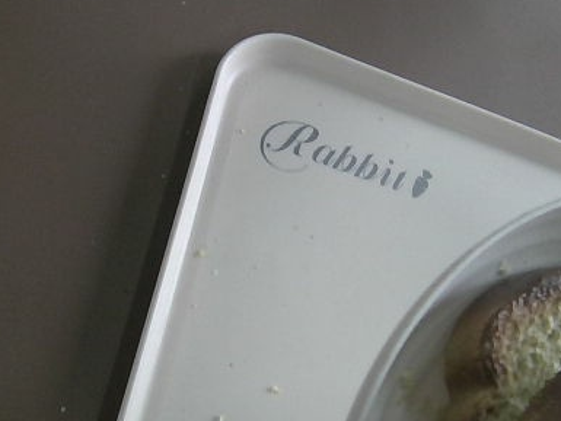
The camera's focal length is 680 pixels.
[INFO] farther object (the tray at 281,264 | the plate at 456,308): The tray
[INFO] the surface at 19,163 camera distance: 0.274m
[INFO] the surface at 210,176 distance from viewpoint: 0.299m
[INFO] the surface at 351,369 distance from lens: 0.288m
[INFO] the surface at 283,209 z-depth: 0.305m
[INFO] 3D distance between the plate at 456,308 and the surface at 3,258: 0.173m
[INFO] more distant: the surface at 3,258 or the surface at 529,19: The surface at 529,19
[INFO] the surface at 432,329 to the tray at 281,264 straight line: 0.126m
